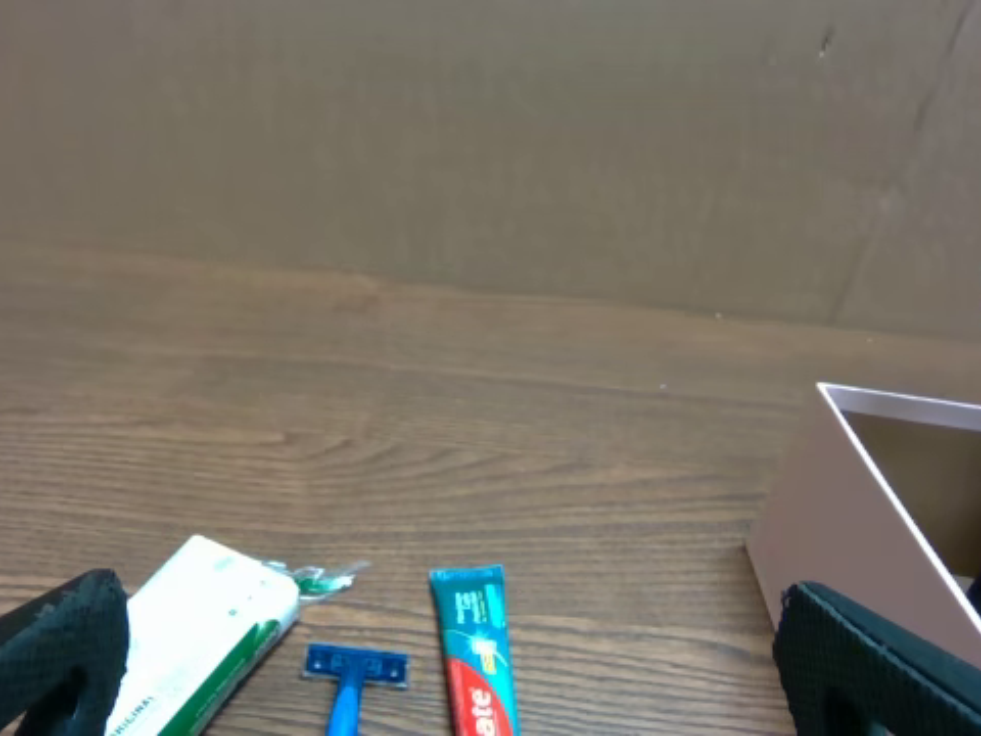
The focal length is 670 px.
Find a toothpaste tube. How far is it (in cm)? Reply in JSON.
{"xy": [466, 589], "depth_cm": 30.0}
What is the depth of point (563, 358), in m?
0.518
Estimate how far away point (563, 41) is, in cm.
51.0
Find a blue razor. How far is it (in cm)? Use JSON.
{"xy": [362, 667], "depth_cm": 26.0}
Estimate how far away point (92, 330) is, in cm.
48.1
